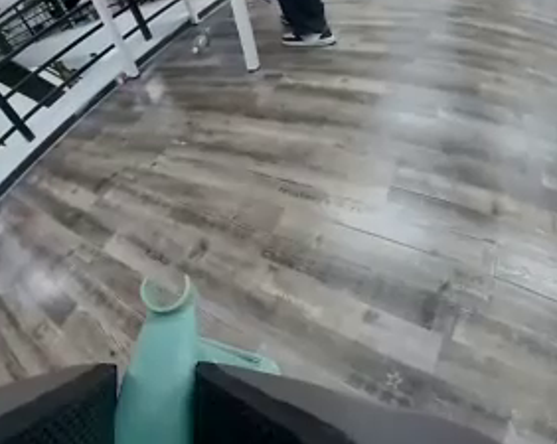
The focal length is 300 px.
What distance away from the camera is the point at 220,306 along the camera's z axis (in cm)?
77.8

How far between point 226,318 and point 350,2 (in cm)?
231.4

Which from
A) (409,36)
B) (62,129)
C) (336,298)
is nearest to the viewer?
(336,298)

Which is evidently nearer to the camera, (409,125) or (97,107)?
(409,125)

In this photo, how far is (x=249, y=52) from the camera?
1445mm

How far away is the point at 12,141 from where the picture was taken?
1344mm

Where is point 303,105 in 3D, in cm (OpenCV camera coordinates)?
(12.2, -48.7, 127.0)

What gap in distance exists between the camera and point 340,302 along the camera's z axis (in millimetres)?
774

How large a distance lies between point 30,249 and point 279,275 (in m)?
1.00

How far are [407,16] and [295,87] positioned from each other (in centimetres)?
108.3

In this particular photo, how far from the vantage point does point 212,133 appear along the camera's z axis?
48.28 inches

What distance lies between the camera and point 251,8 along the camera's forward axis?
7.269ft

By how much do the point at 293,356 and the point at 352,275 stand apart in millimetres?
257

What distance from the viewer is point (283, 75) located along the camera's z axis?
1.44 m

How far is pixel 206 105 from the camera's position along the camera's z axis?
1.37 meters

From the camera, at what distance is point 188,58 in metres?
1.77

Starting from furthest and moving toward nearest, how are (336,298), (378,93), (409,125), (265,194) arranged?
1. (378,93)
2. (409,125)
3. (265,194)
4. (336,298)

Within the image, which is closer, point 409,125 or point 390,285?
point 390,285

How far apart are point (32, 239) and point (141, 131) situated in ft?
2.46

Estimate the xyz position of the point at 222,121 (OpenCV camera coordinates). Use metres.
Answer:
(-0.229, -0.447, 1.275)

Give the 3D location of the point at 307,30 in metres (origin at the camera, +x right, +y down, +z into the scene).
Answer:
(0.218, -1.023, 1.530)

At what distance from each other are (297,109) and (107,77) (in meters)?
1.38

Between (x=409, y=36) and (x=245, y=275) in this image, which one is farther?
(x=409, y=36)
